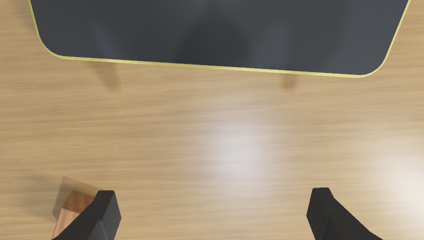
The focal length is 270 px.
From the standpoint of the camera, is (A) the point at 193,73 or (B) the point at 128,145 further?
(B) the point at 128,145

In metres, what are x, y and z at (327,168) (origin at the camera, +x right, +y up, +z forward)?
(0.068, -0.029, 0.160)

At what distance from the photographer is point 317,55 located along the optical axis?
116 millimetres

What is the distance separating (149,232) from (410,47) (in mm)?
188

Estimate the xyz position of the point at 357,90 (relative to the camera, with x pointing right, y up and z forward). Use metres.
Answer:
(0.072, 0.014, 0.134)

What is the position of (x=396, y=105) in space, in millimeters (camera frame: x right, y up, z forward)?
(94, 8, 138)

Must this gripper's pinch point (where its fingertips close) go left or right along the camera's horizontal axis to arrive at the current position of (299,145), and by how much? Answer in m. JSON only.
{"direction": "right", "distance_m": 0.048}

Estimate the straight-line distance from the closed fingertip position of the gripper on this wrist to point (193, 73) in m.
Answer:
0.060

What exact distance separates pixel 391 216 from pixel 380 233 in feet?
0.062

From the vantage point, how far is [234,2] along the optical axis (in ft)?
0.346

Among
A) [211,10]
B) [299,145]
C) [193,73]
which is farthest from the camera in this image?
[299,145]

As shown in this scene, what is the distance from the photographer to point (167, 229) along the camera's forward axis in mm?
189

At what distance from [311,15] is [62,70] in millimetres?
114

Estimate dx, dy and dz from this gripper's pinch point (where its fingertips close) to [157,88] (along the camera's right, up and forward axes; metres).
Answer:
(-0.027, 0.049, 0.024)

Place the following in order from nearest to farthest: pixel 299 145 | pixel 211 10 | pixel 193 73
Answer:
pixel 211 10, pixel 193 73, pixel 299 145

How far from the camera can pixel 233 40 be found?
11.3cm

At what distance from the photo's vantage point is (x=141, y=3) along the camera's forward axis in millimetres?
106

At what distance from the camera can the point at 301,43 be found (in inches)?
4.47

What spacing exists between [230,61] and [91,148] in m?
0.093

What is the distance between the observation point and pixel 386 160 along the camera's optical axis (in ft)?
0.513

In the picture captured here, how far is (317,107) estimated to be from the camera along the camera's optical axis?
139 mm

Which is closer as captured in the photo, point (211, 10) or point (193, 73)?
point (211, 10)

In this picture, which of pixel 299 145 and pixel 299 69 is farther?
pixel 299 145

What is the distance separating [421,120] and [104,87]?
0.540 feet

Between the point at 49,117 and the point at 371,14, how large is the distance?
15.8 cm

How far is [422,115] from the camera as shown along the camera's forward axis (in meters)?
0.141
